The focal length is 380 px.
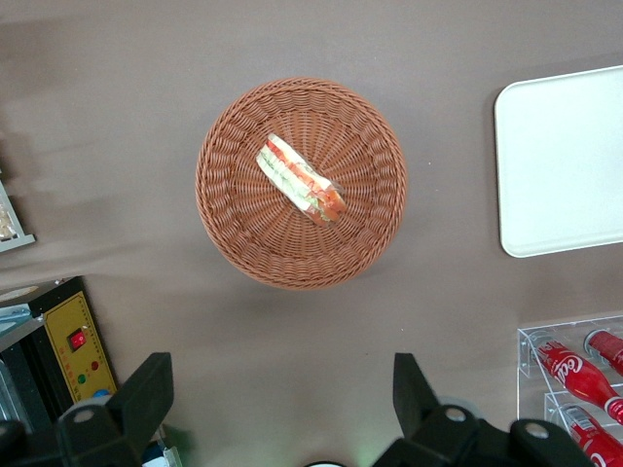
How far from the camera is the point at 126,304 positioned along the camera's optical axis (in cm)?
61.8

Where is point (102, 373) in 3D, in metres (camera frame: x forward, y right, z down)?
(0.610, -0.344, 0.219)

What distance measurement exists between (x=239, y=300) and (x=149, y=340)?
0.171 meters

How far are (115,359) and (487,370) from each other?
641 mm

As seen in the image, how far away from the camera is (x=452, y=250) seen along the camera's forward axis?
60.5 cm

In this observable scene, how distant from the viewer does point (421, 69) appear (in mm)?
545

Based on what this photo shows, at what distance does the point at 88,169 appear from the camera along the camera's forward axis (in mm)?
570

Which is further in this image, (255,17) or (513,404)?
(513,404)

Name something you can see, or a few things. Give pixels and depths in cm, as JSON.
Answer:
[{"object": "sandwich", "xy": [299, 179], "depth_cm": 47.0}, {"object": "round reddish-brown wicker basket", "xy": [224, 224], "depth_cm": 55.5}, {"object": "cream tray", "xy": [560, 161], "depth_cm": 57.4}]

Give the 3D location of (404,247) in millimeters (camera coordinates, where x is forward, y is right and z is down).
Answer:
(603, 144, 14)

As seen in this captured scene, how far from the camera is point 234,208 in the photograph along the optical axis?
22.54 inches

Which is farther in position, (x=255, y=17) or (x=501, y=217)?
(x=501, y=217)

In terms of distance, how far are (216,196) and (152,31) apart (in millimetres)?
247

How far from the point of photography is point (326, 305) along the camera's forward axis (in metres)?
0.623

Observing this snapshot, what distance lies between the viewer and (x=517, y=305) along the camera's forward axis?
62.8cm

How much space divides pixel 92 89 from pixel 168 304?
34.2cm

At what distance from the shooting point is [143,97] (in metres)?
0.548

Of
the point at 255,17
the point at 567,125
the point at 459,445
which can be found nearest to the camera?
the point at 459,445
